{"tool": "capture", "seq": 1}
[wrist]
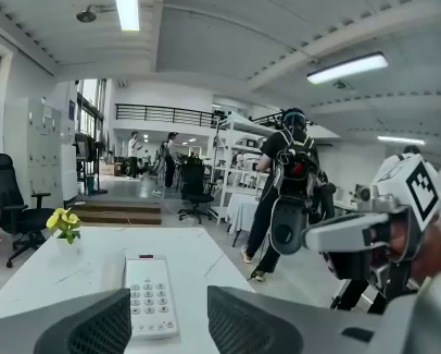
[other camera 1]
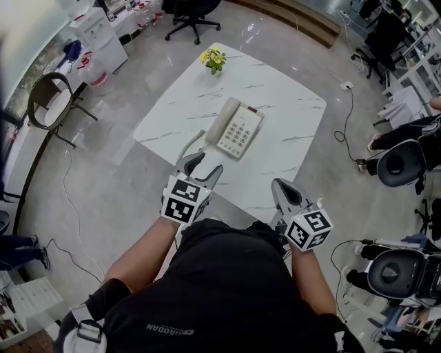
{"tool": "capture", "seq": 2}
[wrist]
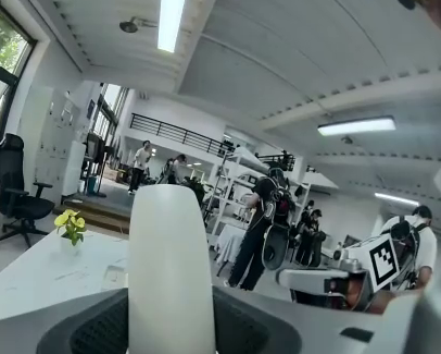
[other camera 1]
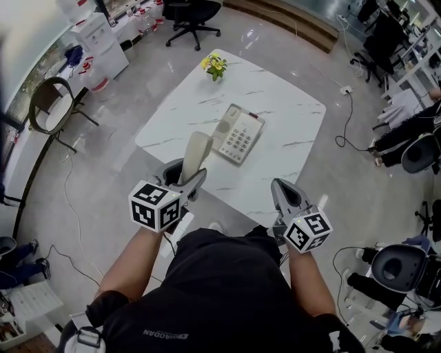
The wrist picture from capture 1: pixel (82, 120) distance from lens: 13.1 ft
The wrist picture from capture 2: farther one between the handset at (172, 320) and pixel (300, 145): Pixel (300, 145)
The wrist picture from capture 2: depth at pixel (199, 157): 16.4 ft
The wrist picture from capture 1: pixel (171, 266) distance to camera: 1.4 ft
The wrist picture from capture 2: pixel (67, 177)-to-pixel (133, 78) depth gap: 2.2 ft
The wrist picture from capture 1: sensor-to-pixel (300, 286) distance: 5.0 ft
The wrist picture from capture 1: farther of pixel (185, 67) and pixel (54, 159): Pixel (185, 67)
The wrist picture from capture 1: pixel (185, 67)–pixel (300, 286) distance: 12.4 ft
